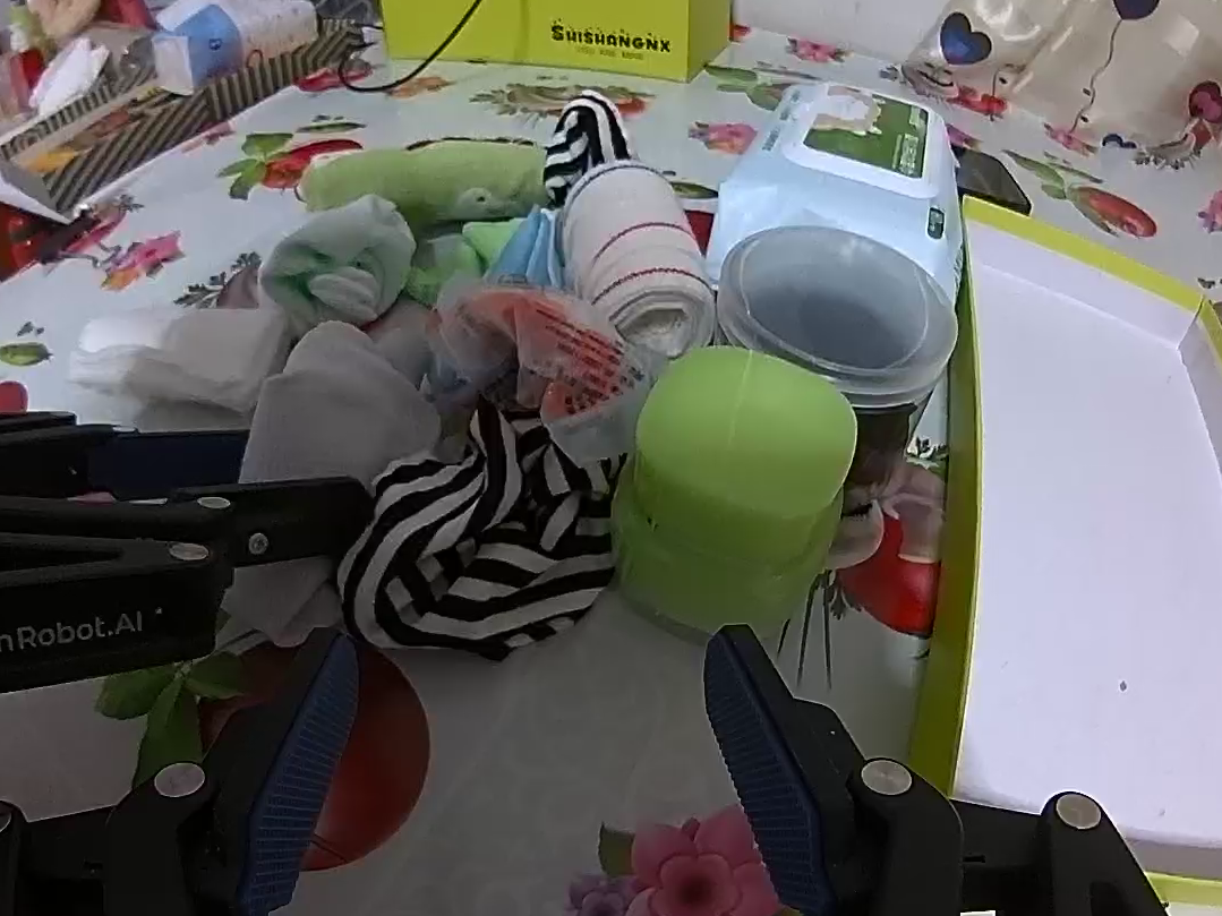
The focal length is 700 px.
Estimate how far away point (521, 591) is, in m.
0.172
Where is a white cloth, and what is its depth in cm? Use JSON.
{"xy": [342, 264], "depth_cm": 24.8}
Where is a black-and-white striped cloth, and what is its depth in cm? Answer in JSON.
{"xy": [486, 556], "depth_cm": 16.7}
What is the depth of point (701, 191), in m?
0.330
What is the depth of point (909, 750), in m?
0.147
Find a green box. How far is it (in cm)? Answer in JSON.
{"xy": [618, 14], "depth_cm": 42.7}
